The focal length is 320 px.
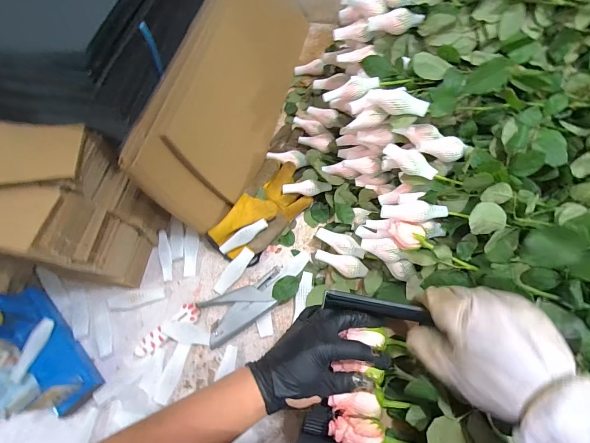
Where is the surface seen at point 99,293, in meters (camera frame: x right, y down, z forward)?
(-0.351, 0.129, 0.567)

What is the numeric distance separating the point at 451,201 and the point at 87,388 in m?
0.601

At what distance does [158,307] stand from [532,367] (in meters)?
0.516

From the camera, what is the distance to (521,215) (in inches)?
16.21

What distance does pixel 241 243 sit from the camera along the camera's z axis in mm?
556

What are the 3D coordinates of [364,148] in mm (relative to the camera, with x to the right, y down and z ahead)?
(122, -128, 557)

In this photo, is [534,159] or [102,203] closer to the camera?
[534,159]

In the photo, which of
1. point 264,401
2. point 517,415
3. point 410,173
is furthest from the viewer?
point 410,173

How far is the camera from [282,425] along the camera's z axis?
458 mm

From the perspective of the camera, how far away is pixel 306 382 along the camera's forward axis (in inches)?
12.01

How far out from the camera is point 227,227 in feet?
1.834

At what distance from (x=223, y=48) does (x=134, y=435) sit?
0.560 metres

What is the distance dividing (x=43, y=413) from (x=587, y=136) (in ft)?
2.962

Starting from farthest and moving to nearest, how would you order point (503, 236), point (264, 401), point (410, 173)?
point (410, 173) > point (503, 236) > point (264, 401)

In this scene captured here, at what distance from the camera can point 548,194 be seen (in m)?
0.474

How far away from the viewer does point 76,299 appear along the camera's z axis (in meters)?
0.570

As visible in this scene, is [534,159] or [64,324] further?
[64,324]

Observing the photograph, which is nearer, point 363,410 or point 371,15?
point 363,410

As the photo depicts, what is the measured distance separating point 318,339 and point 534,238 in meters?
0.269

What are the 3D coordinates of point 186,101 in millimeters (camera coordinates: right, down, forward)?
(-161, -178, 471)

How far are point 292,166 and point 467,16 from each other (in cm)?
34.4

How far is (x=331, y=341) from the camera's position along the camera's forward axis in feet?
1.033

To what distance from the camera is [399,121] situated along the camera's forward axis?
17.77 inches
